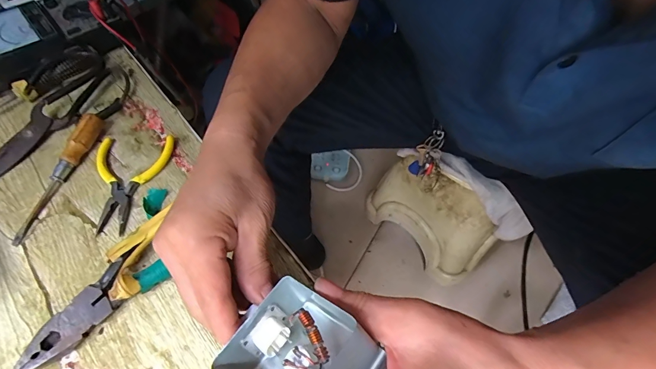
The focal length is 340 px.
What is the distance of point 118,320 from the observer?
288 millimetres

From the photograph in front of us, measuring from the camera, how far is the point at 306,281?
0.307m

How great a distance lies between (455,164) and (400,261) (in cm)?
30.7

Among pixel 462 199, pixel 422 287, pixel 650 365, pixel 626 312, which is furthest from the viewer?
pixel 422 287

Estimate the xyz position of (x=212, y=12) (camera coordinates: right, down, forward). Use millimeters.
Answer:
(-327, -485, 971)

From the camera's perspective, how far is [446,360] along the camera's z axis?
0.580ft

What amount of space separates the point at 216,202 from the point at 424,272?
67.3 centimetres

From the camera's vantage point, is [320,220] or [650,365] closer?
[650,365]

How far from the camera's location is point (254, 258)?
0.778 feet

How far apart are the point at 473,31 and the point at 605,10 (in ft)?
0.270

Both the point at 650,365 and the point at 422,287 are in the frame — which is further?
the point at 422,287

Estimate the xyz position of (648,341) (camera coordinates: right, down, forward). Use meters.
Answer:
(0.179, 0.087, 0.192)

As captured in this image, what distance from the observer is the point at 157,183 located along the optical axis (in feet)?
1.203

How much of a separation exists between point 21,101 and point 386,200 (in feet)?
2.113

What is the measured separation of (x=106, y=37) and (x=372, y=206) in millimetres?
620

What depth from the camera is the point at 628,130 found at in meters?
0.247

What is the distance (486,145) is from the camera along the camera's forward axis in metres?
0.377

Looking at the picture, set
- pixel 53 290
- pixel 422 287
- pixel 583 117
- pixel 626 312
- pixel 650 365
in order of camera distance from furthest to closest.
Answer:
1. pixel 422 287
2. pixel 53 290
3. pixel 583 117
4. pixel 626 312
5. pixel 650 365

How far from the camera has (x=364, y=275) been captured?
795 mm

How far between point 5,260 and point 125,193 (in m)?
0.113

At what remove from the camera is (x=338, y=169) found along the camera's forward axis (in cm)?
94.2

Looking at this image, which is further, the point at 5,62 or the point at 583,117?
the point at 5,62

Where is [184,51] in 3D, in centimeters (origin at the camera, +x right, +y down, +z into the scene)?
(-40.5, -37.5, 97.0)
